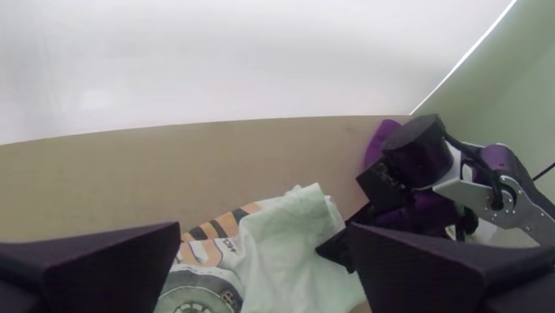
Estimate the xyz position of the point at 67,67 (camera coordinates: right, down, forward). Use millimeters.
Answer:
(-380, -165, 396)

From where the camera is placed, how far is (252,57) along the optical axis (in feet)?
1.88

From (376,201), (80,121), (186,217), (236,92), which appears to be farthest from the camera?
(236,92)

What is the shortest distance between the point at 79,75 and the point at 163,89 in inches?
7.21

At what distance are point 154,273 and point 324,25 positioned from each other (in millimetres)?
596

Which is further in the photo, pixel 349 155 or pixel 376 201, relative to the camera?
pixel 349 155

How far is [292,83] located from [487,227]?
588 mm

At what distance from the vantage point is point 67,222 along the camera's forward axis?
1.024 feet

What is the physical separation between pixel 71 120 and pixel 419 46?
947 mm

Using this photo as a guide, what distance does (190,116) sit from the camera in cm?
66.1

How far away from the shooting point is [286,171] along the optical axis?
516mm

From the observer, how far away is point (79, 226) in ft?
1.04

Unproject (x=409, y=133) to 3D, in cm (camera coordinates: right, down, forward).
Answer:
(13.5, -2.4, 26.7)

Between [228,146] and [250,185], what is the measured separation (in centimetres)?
8.3

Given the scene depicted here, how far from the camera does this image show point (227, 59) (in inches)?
21.82

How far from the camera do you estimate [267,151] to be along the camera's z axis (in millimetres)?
525

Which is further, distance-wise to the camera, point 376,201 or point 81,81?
point 81,81

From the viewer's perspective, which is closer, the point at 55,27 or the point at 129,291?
the point at 129,291

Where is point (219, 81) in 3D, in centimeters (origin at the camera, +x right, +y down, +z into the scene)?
(-12.6, -16.4, 60.2)

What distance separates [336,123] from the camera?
25.50 inches

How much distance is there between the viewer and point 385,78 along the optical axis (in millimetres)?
824

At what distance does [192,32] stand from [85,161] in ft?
0.96

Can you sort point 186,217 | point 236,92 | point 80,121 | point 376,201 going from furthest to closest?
point 236,92 → point 80,121 → point 186,217 → point 376,201
